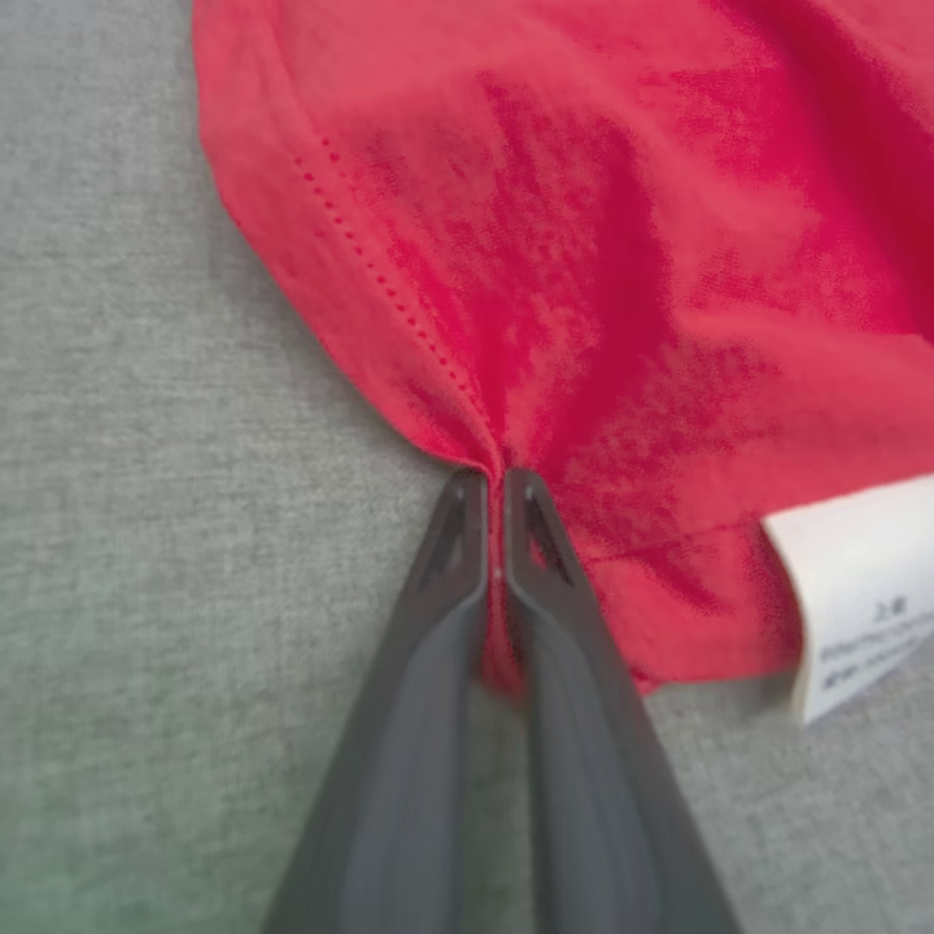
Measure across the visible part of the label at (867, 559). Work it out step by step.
Physical span ≈ 2.6 cm
Edges: (852, 493), (892, 668)
Span in the image = √((892 - 852)² + (668 - 493)²) = 180 px
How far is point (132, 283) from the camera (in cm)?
10.0
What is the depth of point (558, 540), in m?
0.082
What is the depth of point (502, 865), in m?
0.077
